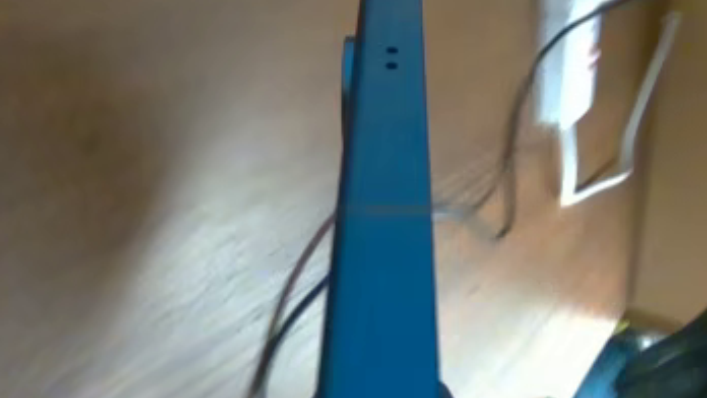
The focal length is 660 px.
i need the depth for the surface at (x=391, y=102)
Answer in mm.
approx. 101 mm
What is the distance between the camera and the surface at (x=70, y=352)? Answer in mm.
approx. 236 mm
How far from the camera would you say the surface at (x=531, y=29) is? Answer in mm.
approx. 481 mm
